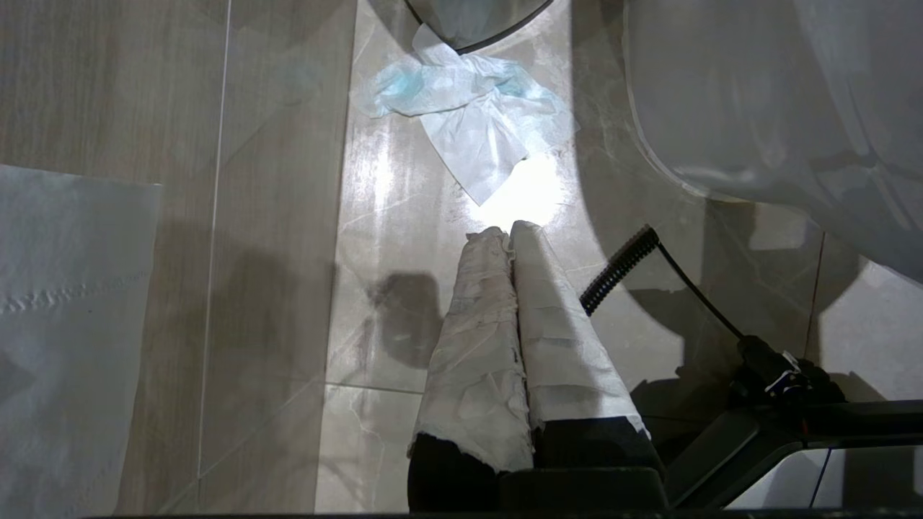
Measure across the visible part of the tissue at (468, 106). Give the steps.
Physical size ≈ 13.9 cm
Endpoints: (435, 148), (505, 60)
Size in the image = √((505 - 435)² + (148 - 60)²) = 112 px
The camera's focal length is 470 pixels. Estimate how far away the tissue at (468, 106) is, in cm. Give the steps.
Depth = focal length × physical size / size in the image = 470 × 13.9 / 112 = 58.3 cm
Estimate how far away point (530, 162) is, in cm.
59.2
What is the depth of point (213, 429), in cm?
34.9
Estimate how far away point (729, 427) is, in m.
0.404
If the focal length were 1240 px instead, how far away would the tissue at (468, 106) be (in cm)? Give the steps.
Depth = focal length × physical size / size in the image = 1240 × 13.9 / 112 = 153.9 cm
